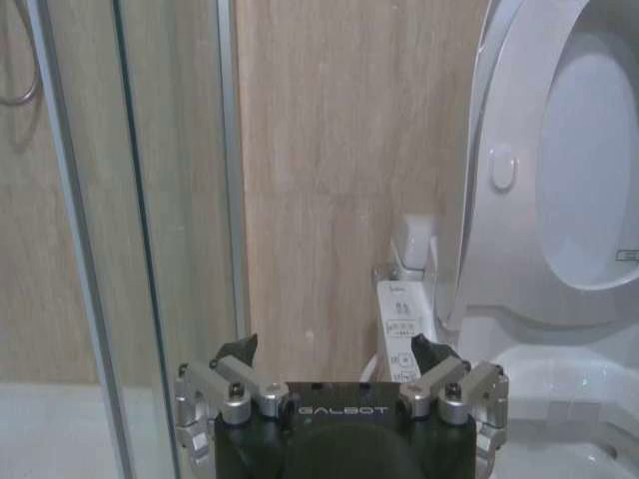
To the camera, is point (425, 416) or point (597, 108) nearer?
point (425, 416)

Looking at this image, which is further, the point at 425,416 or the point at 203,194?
the point at 203,194

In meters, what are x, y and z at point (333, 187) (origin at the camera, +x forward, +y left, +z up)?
(0.751, -0.026, 0.097)

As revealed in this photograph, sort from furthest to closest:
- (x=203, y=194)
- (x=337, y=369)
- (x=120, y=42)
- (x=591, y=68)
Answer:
(x=337, y=369)
(x=203, y=194)
(x=591, y=68)
(x=120, y=42)

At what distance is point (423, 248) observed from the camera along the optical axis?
2.000ft

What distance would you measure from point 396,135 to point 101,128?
1.885 ft

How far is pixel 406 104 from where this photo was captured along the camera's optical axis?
2.380 ft

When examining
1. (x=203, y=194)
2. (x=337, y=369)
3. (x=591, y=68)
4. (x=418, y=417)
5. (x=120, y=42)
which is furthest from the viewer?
(x=337, y=369)

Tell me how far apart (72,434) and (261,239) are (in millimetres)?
606

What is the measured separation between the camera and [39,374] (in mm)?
873

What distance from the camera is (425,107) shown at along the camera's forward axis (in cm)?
72.8

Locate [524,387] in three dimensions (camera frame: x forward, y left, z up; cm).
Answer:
(40.5, -25.6, -13.8)

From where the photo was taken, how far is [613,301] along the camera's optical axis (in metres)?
0.434

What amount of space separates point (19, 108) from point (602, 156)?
3.717 feet

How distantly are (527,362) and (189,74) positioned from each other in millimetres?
620

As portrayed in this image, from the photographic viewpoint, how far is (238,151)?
0.702m

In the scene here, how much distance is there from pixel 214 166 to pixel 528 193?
550 mm

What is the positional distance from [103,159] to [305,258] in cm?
48.7

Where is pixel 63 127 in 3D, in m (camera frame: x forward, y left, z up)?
(0.310, 0.249, 0.083)

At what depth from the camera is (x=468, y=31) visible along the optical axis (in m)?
0.696

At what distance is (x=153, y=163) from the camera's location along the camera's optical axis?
0.403 meters

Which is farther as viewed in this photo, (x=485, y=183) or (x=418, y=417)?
(x=485, y=183)

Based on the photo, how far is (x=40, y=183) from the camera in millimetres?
757
